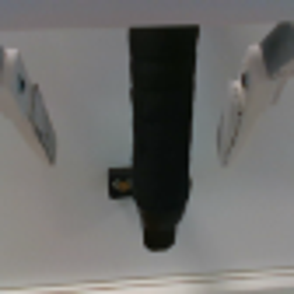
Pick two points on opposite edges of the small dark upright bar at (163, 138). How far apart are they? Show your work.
Actual span ≈ 2.7 cm
Opposite edges: (134, 138), (190, 138)
Span in the image = 190 - 134 = 56 px
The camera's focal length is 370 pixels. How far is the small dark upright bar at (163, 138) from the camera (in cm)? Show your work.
Depth = focal length * actual span / span in the image = 370 * 2.7 / 56 = 17.8 cm
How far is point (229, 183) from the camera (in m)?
0.305
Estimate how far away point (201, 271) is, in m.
0.339
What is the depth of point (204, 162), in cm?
29.6
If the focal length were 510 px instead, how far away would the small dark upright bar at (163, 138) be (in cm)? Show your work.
Depth = focal length * actual span / span in the image = 510 * 2.7 / 56 = 24.6 cm
